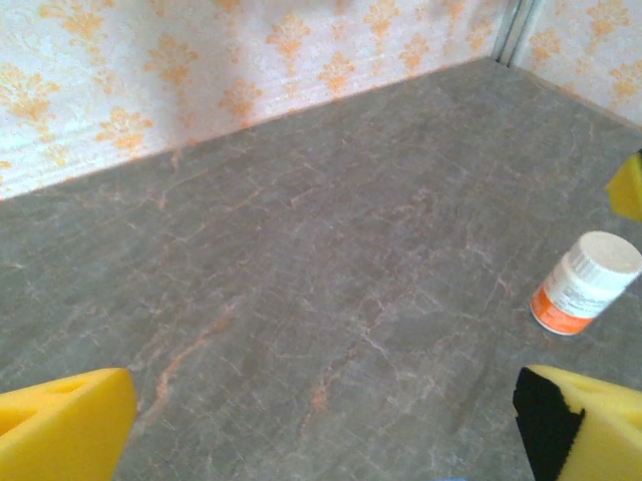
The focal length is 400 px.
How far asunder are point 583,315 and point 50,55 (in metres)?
0.50

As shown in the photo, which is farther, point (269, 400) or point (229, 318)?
point (229, 318)

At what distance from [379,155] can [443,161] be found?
0.254ft

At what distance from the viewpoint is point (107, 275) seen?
350 millimetres

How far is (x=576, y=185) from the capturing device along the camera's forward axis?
1.476ft

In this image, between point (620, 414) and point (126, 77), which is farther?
point (126, 77)

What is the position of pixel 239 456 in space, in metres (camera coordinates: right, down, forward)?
(-0.050, 0.141, 0.256)

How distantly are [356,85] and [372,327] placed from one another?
39.4 centimetres

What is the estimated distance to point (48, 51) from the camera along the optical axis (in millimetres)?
357

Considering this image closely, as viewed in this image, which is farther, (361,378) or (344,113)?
(344,113)

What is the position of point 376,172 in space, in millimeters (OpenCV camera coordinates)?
(70, -79, 456)

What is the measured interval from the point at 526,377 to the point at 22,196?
0.49 m

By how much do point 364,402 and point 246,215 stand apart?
215mm

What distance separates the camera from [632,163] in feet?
0.62

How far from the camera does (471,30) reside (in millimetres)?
633

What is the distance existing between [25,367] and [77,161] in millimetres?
234

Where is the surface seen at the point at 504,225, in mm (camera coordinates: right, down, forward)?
(193, -16, 404)

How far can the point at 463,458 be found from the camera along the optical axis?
25.9cm

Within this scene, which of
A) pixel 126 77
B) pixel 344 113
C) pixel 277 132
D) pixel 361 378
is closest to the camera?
pixel 361 378

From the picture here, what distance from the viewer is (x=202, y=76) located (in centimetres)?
44.8

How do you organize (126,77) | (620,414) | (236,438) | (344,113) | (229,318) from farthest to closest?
(344,113)
(126,77)
(229,318)
(236,438)
(620,414)

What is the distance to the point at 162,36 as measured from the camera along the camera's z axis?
399 millimetres

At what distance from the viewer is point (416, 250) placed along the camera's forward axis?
0.38 metres
